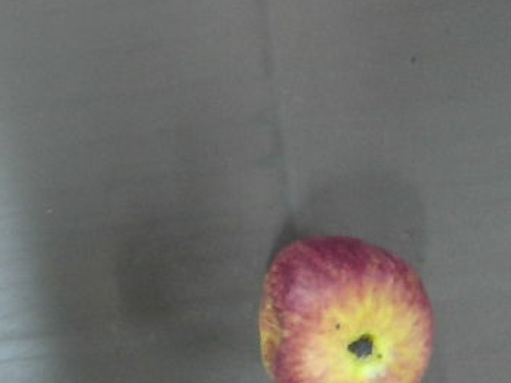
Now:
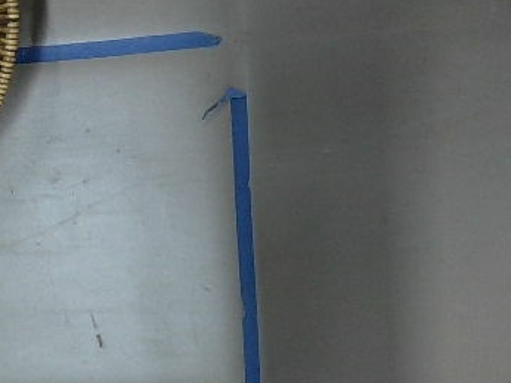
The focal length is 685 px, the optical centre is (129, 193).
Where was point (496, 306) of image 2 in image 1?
out of view
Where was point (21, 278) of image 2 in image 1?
out of view
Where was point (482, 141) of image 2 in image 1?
out of view
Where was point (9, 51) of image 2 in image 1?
out of view
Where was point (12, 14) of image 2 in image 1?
out of view
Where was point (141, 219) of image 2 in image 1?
out of view
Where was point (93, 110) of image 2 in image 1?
out of view
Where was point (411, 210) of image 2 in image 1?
out of view
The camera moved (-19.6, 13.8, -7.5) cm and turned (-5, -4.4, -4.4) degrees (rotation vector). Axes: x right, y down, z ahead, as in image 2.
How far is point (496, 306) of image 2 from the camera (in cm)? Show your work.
Same point in image 1: out of view, so can't triangulate
Estimated depth ~ 42.8 cm
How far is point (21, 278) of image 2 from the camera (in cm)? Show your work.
Same point in image 1: out of view, so can't triangulate
Estimated depth ~ 45.6 cm
